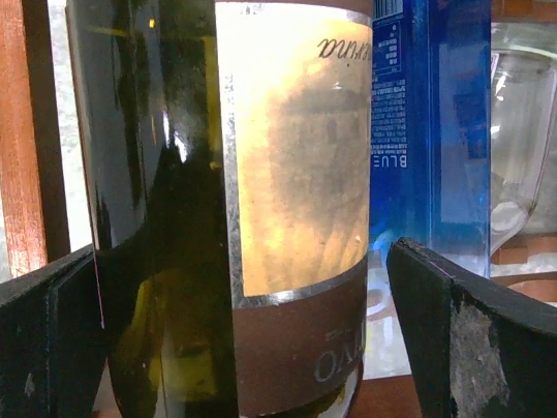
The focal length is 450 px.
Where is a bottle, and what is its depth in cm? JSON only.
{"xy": [220, 31], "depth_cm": 8.0}
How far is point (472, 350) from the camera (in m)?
0.085
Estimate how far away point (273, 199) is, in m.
0.089
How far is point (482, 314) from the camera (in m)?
0.082
